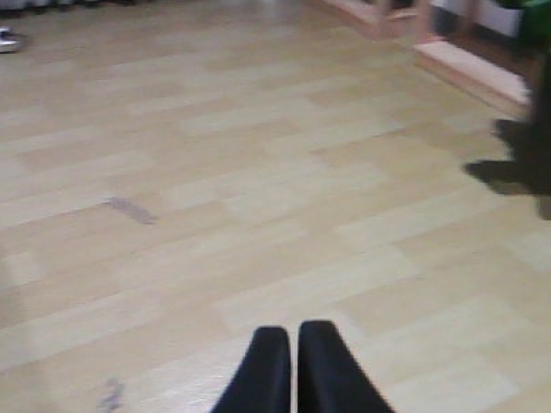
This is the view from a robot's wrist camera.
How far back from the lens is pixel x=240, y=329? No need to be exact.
144 cm, roughly.
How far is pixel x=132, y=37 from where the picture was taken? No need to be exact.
That's 293 cm.
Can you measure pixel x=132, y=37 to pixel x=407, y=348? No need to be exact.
Somewhere around 203 cm.
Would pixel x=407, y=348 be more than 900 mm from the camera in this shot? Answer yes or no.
yes
